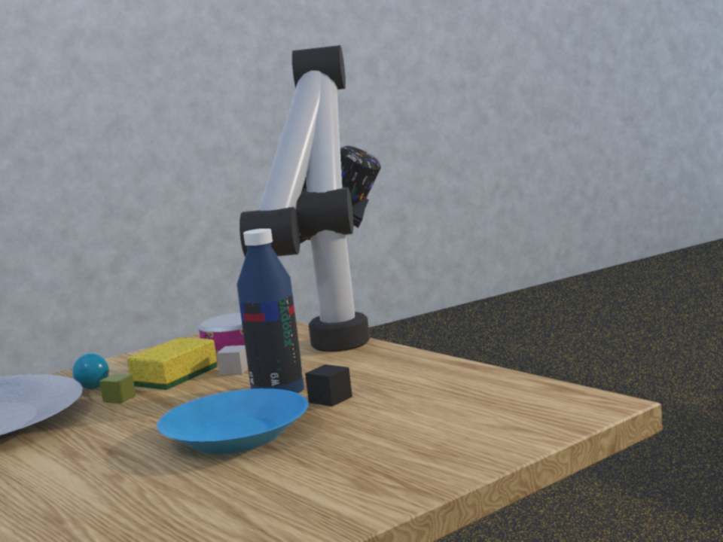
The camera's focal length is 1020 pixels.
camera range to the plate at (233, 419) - 1.1 meters
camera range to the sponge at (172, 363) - 1.2 meters
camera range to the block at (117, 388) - 1.2 meters
